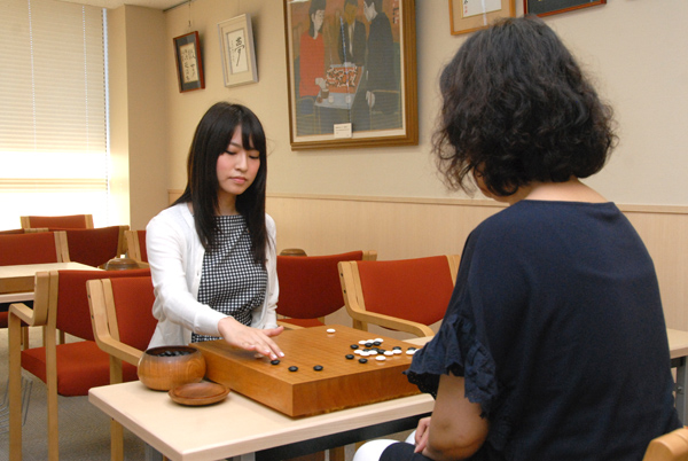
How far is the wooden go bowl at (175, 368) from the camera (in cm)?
137.9
